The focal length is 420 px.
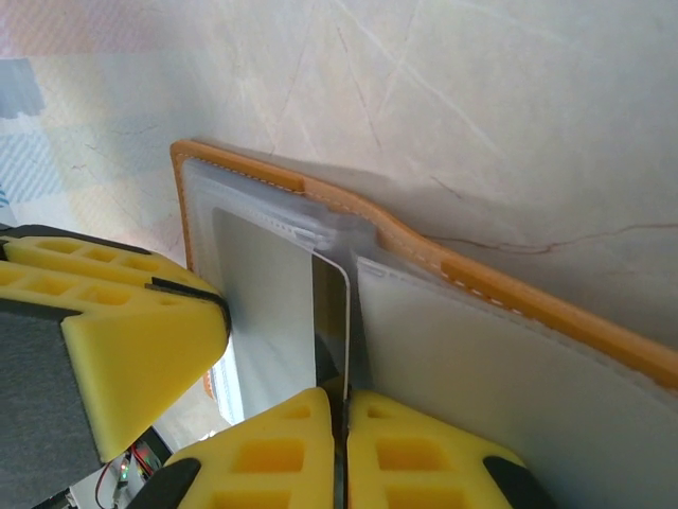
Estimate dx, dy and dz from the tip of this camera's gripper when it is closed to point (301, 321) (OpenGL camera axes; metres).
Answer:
(-0.009, 0.020, 0.000)

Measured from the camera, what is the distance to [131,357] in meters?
0.093

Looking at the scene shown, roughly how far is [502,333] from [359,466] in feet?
0.094

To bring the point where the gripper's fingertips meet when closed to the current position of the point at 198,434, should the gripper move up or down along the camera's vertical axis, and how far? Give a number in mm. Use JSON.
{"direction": "down", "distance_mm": 74}

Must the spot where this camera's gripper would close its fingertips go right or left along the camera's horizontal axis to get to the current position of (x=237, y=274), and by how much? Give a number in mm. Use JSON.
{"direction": "left", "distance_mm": 27}

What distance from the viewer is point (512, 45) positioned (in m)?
0.055

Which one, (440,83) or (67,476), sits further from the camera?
(67,476)

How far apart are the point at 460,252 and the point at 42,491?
10.3 cm

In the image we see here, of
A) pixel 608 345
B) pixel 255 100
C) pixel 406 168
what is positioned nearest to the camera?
pixel 608 345

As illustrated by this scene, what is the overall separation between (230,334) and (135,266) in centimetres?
3.8

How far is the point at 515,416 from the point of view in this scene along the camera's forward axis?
62 mm

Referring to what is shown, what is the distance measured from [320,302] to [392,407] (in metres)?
0.025

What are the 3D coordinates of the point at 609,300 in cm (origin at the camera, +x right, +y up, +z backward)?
(3.9, -0.6, -5.8)

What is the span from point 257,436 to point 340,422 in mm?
19

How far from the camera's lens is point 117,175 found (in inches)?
7.33

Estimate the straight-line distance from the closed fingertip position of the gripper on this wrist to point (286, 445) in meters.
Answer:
0.025

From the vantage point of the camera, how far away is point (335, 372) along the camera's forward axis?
0.286ft

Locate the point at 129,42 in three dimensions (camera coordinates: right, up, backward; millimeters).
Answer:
(-65, 68, -132)

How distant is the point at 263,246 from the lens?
0.314 ft

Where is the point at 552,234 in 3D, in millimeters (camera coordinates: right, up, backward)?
(32, 3, -61)

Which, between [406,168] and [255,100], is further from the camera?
[255,100]

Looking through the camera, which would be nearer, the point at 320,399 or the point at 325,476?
the point at 325,476

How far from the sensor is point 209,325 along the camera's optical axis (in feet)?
0.363

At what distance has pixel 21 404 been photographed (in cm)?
8.6

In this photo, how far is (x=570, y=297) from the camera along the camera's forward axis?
0.062 meters

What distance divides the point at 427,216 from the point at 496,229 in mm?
13

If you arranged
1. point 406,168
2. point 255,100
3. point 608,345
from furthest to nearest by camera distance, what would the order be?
point 255,100 → point 406,168 → point 608,345
